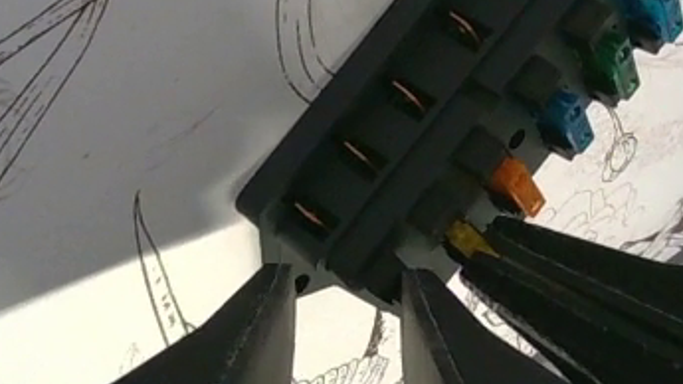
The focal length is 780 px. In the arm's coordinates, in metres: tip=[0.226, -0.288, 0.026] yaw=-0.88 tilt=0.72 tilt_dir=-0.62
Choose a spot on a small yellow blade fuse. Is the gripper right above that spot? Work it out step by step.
Small yellow blade fuse: pixel (466, 242)
Going straight down, the gripper lands at: (312, 274)
Error right in the image ≈ 0.025 m
Error up in the image ≈ 0.004 m
Image right, in the arm's axes = (cos(yaw), sin(yaw)) = (cos(-0.88), sin(-0.88)) = (0.637, -0.771)
Image up, in the arm's axes = (-sin(yaw), cos(yaw)) = (0.771, 0.637)
Move = error right × image right + error up × image up = 0.025 × (0.637, -0.771) + 0.004 × (0.771, 0.637) = (0.019, -0.017) m
Goal = tip + move = (0.226, -0.288) + (0.019, -0.017) = (0.245, -0.305) m
Distance to move = √(0.019² + (-0.017)²) = 0.025 m
Lined up (within 0.02 m)? 0.025 ≥ 0.02, so no
